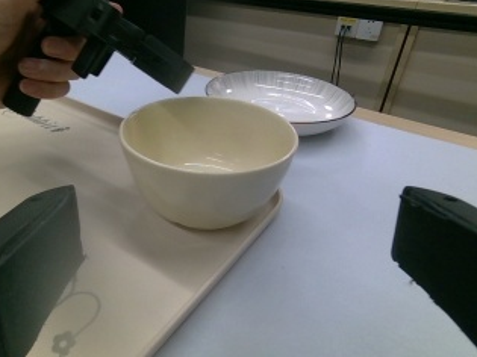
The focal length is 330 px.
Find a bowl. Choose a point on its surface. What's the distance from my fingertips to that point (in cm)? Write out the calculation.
Where the fingertips would meet: pixel (233, 194), depth ≈ 11.2 cm
Bowl: pixel (208, 145), depth ≈ 29.3 cm
Ahead = object depth - fingertip depth = 29.3 - 11.2 = 18.1 cm
Right of the fingertips ≈ -0.8 cm
Down from the fingertips ≈ -3.2 cm
Total distance = √(ahead² + right² + down²) = √(18.1² + (-0.8)² + (-3.2)²) = 18.4 cm
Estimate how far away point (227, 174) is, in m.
0.188
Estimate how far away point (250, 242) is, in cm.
21.7
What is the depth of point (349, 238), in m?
0.236
